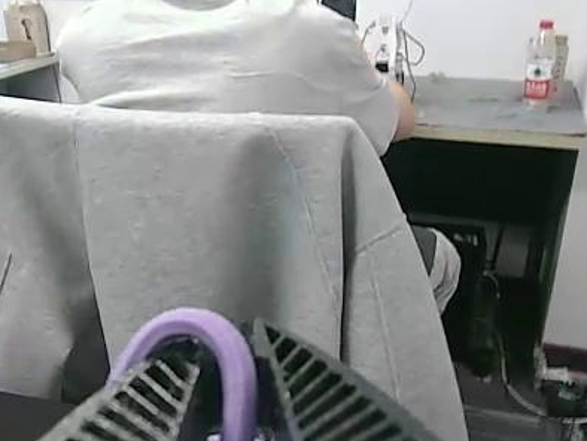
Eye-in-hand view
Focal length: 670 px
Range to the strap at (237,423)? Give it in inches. 4.4 inches
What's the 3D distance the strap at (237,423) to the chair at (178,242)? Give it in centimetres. 54.1 centimetres
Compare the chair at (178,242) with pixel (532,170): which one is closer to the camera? The chair at (178,242)
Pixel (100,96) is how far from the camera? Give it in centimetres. 88.0 centimetres
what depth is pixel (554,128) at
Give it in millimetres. 1445 millimetres
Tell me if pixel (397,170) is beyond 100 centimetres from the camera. Yes
